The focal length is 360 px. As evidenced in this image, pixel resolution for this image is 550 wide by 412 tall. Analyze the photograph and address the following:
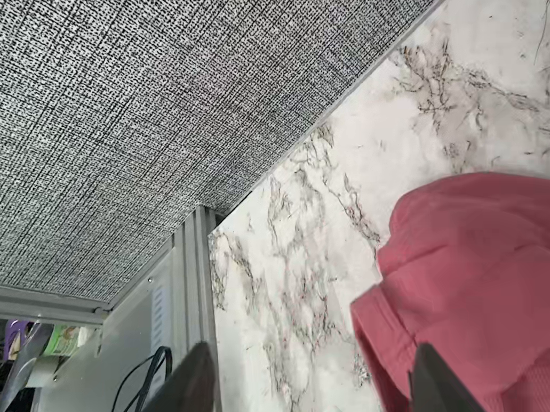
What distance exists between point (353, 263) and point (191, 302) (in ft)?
0.848

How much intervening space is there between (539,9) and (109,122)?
1.507 ft

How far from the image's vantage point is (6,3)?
340mm

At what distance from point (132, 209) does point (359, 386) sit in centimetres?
40.4

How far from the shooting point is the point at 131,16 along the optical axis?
0.364 metres

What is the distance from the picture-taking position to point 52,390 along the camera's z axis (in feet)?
2.548

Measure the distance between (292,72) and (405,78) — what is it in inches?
6.03

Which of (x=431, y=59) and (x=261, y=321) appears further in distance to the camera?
(x=261, y=321)

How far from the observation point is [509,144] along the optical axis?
0.249 meters

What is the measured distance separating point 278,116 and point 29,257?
420 millimetres

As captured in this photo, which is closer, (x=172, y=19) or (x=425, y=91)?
(x=425, y=91)

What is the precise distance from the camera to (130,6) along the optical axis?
0.358 meters

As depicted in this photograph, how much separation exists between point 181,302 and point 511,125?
0.443 metres

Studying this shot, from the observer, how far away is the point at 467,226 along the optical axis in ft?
0.608

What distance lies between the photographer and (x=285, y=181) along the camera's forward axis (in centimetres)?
43.8

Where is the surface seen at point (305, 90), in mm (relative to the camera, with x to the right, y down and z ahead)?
(42, -146, 463)

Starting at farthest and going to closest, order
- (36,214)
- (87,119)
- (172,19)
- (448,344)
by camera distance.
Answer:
(36,214) > (87,119) > (172,19) > (448,344)

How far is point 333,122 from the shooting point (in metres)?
0.404

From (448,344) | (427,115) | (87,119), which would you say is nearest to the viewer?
(448,344)

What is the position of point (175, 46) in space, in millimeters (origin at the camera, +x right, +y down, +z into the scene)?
(-108, -166, 395)

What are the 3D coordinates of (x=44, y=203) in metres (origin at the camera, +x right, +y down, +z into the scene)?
(-0.303, -0.007, 0.520)

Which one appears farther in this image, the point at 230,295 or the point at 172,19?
the point at 230,295

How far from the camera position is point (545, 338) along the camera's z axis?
14.3cm
